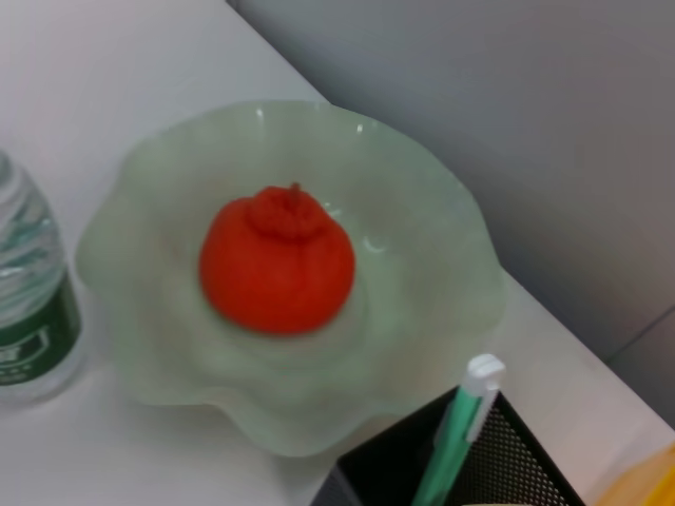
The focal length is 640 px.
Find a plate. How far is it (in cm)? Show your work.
Position in the image: (443, 221)
Edges: (111, 346), (476, 202)
Size in pixels = √((476 - 111)² + (346 - 202)²) = 392 px
Actual size ≈ 21.6 cm
Distance = focal length × actual size / size in pixels = 640 × 21.6 / 392 = 35.3 cm
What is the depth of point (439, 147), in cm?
45.0
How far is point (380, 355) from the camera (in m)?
0.364
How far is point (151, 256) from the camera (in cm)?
34.8
